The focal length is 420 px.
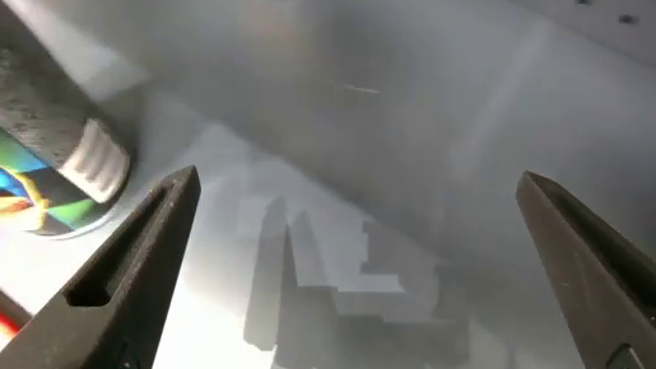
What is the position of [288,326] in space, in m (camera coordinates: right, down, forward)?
(-0.017, 0.061, 0.177)

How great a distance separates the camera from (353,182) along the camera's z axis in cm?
20.9

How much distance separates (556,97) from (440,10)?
8.5 centimetres

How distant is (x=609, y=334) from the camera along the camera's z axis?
0.080 m

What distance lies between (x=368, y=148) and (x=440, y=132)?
40 millimetres

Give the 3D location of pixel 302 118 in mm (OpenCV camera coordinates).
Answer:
(-14, -35, 225)

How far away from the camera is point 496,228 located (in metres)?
0.200

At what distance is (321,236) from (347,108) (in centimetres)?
7.4

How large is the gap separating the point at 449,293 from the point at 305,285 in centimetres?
6.5

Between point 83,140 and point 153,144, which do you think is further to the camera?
point 153,144

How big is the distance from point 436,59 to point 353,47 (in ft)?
0.161

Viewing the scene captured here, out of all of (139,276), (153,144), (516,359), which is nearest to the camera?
(139,276)

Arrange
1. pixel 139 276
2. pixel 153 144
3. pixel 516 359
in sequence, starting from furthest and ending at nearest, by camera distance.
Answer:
pixel 153 144, pixel 516 359, pixel 139 276

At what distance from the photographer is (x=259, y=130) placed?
0.222 m

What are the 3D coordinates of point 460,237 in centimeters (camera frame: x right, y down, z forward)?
(6.3, 2.5, 19.7)

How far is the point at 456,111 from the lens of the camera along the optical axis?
22.9 cm

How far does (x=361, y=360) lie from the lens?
0.563 ft

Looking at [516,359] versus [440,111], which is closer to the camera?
[516,359]

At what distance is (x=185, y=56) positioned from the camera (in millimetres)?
249

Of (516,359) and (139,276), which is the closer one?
(139,276)

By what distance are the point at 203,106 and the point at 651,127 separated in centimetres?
24.4

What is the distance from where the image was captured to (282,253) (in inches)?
7.54

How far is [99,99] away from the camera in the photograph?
0.769ft
